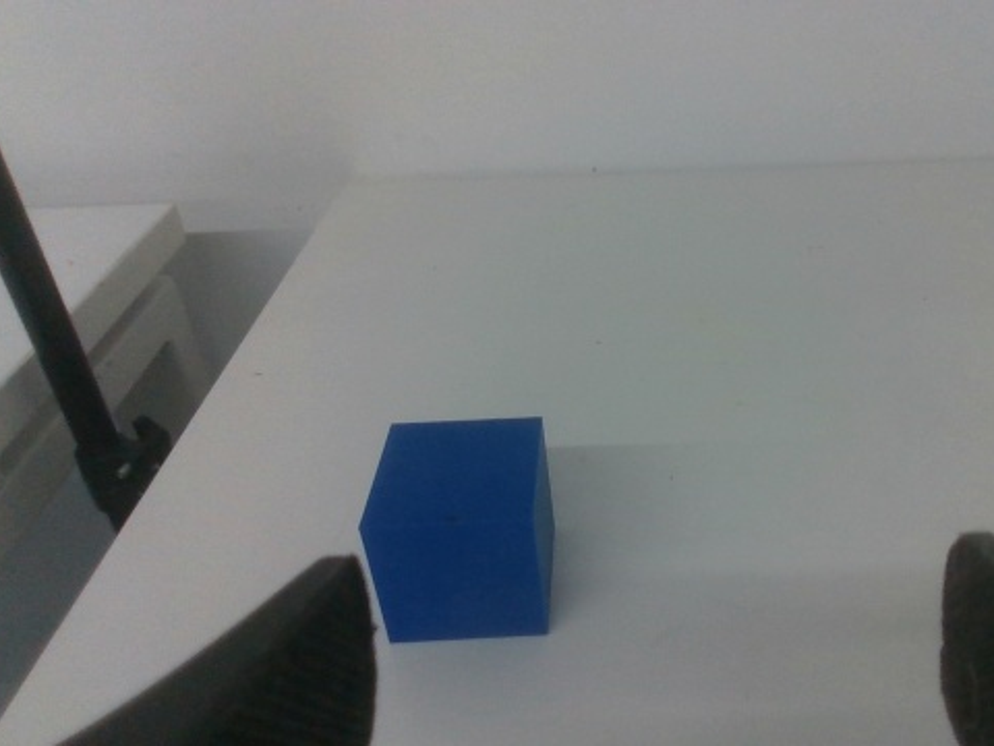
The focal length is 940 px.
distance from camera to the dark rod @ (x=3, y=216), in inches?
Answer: 15.0 inches or so.
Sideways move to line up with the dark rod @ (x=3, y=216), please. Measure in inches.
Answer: 10.2 inches left, more or less.
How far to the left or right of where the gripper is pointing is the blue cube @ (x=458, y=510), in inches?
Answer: 2.2 inches left.
